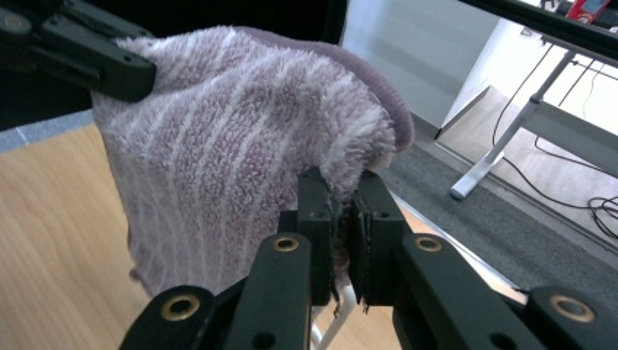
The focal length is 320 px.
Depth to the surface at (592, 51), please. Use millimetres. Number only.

721

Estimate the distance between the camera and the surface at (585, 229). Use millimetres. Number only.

1420

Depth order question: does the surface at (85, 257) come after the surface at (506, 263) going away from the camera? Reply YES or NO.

NO

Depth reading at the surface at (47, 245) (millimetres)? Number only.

361

